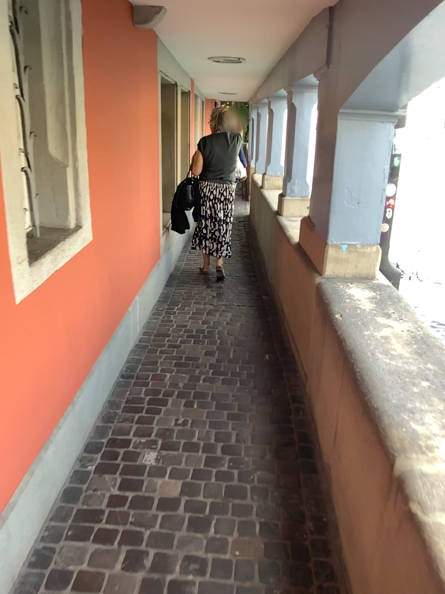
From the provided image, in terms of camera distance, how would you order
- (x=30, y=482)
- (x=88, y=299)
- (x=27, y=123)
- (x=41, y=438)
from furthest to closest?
(x=88, y=299)
(x=27, y=123)
(x=41, y=438)
(x=30, y=482)

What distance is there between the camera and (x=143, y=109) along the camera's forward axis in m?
3.16

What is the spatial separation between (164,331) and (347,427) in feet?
6.75

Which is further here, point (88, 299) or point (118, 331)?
point (118, 331)

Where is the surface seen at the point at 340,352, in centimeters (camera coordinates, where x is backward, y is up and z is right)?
(-202, -25, 49)

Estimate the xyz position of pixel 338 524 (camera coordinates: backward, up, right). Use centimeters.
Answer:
(-175, -83, 41)

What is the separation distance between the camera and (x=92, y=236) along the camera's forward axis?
94.8 inches

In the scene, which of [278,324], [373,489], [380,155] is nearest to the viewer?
[373,489]

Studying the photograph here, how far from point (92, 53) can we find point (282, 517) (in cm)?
222

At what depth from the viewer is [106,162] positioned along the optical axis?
104 inches

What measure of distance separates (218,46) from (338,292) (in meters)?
2.74

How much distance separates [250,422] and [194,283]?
7.71 feet

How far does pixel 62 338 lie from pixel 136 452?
67cm

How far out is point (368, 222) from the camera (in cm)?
269

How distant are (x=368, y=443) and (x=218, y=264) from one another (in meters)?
3.48

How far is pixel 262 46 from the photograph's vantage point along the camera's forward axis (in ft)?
13.4

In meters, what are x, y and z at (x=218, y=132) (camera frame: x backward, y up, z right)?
(-4.67, 1.50, -0.04)

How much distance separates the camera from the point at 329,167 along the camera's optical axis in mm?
2551

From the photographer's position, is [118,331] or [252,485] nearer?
[252,485]

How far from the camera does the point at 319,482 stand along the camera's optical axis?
81.7 inches

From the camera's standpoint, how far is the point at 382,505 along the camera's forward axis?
130cm

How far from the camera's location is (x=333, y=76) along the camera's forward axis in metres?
2.45

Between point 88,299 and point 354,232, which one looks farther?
point 354,232
